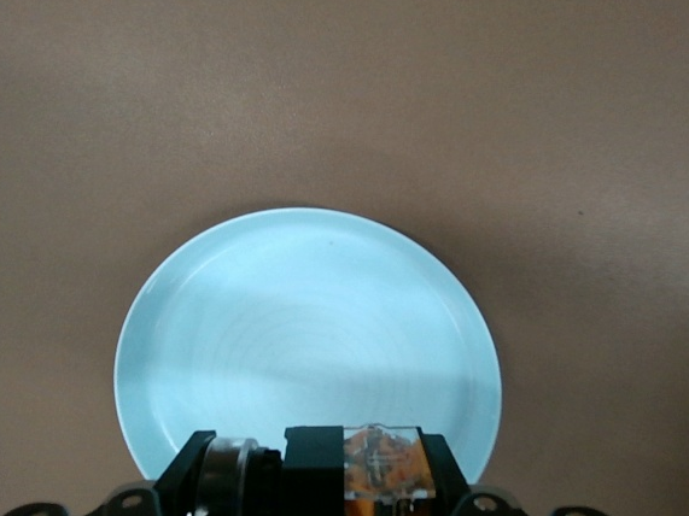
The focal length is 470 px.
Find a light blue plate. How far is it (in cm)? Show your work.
Location: (286, 318)
Opposite edges: (119, 342), (493, 346)
Span in the image = √((493 − 119)² + (346 − 342)²) = 374 px
True span ≈ 17.5 cm
Distance from the camera = focal length × true span / span in the image = 470 × 17.5 / 374 = 22.0 cm
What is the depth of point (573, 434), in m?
0.244
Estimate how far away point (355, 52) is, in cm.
20.5
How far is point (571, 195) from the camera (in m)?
0.217
